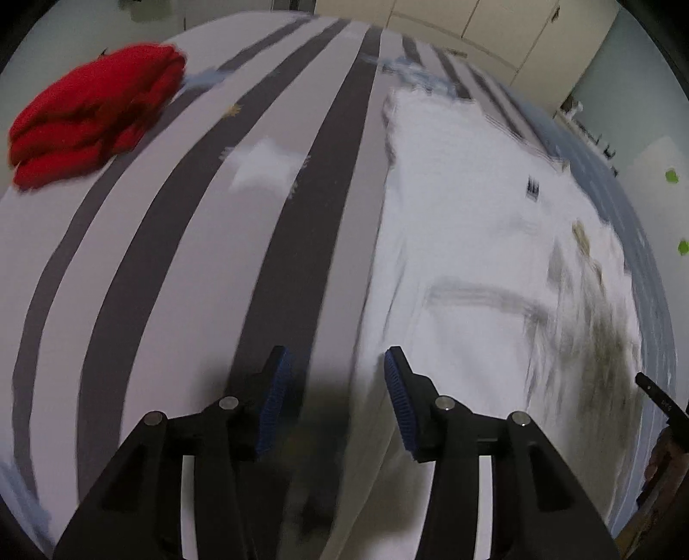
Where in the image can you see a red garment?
(93,114)

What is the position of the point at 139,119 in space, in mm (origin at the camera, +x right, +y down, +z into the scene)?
(-206, -169, 176)

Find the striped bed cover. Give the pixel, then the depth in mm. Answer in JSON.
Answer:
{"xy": [194, 241], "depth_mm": 148}

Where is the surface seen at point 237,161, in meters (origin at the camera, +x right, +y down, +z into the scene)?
(-0.080, -0.097, 0.185)

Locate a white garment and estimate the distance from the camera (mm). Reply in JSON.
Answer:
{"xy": [465, 224], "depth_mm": 195}

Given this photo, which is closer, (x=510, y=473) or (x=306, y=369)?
(x=510, y=473)

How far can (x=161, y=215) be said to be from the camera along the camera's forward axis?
151 millimetres

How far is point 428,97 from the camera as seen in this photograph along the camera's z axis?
304mm

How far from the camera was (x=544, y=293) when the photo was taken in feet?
0.608

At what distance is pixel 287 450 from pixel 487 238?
208 millimetres

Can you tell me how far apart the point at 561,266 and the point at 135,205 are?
394mm

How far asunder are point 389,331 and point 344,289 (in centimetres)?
3.6

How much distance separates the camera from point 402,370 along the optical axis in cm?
9.9

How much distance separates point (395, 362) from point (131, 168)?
251 mm

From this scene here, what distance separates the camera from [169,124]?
0.195 meters

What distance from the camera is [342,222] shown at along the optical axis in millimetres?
178

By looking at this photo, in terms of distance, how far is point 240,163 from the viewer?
0.602ft

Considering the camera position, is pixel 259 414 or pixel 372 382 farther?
pixel 372 382

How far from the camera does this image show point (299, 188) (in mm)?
183

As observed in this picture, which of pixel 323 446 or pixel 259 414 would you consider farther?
pixel 323 446
